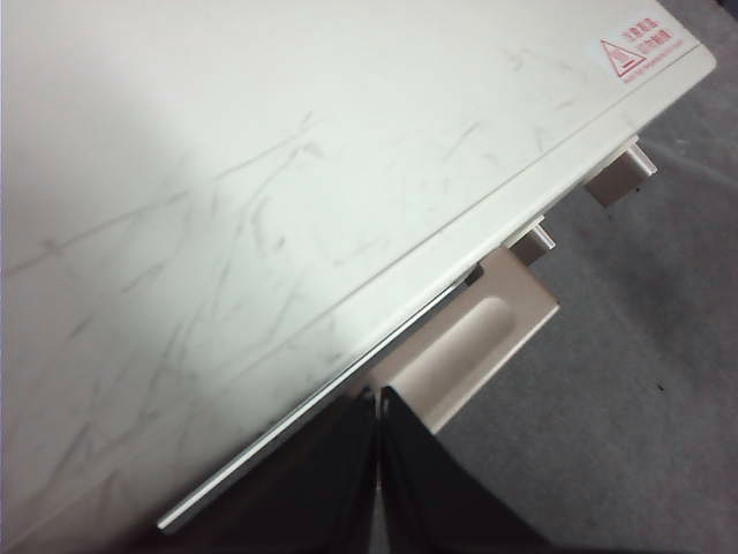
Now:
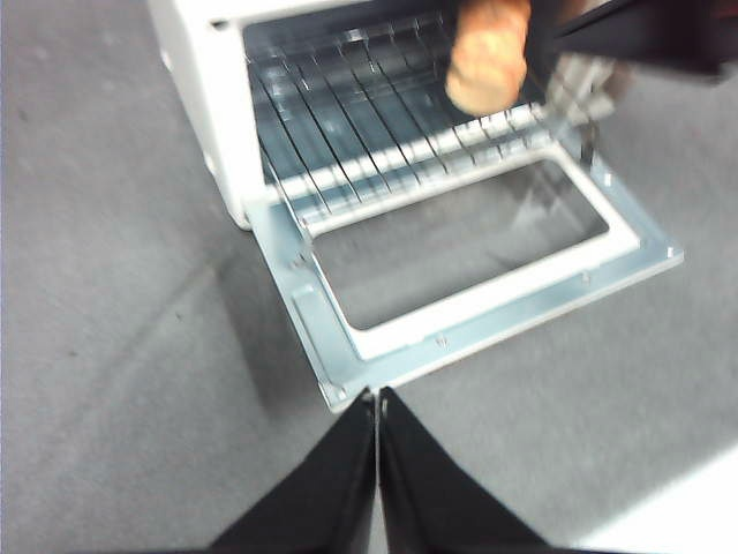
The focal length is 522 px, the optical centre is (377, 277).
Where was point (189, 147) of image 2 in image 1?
out of view
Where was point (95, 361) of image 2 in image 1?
out of view
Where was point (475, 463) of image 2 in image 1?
out of view
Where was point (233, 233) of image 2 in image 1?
out of view
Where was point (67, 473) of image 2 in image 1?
out of view
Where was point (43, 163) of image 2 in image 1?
out of view
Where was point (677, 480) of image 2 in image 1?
out of view
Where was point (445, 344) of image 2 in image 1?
out of view
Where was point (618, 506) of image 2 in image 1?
out of view
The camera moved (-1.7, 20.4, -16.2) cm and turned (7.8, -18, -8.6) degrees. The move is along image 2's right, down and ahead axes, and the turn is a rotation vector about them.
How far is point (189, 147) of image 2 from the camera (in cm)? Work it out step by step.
In image 1: out of view, so can't triangulate
Estimated depth ~ 45.7 cm
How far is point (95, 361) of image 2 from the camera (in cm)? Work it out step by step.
In image 1: out of view, so can't triangulate
Estimated depth ~ 35.9 cm
